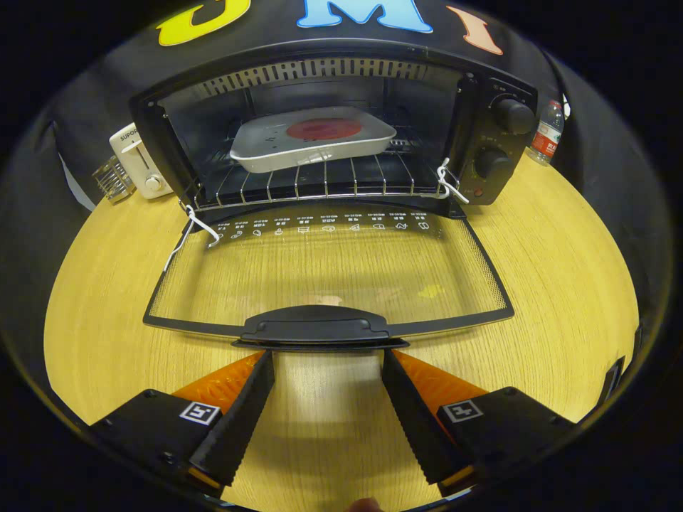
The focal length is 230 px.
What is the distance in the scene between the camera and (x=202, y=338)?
0.155 metres

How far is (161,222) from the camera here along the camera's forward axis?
0.777 ft

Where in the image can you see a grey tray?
[311,142]

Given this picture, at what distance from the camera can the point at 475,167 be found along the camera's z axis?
17.5 cm

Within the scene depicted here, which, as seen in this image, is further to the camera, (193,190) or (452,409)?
(193,190)

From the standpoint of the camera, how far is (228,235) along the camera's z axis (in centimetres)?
21.5

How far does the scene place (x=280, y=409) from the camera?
0.124 metres

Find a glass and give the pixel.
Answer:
(114, 180)

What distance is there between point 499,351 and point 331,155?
0.245 metres

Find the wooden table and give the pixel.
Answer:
(546, 284)

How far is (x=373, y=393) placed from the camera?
133mm

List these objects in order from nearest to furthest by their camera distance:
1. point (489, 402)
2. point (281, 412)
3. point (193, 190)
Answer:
point (489, 402)
point (281, 412)
point (193, 190)

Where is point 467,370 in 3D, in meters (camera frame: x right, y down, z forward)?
(0.100, 0.102, 0.137)

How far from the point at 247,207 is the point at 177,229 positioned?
0.121m

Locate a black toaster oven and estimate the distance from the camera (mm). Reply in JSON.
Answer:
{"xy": [489, 142], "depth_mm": 148}

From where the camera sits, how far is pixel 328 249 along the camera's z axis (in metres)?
0.205

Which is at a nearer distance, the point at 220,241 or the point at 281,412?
the point at 281,412

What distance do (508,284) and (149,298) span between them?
1.215 feet

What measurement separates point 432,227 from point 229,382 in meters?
0.224

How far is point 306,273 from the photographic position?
0.192m

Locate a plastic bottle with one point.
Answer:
[546,133]

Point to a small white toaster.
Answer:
(137,160)

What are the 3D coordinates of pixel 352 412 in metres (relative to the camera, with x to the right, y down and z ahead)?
(0.009, 0.126, 0.124)
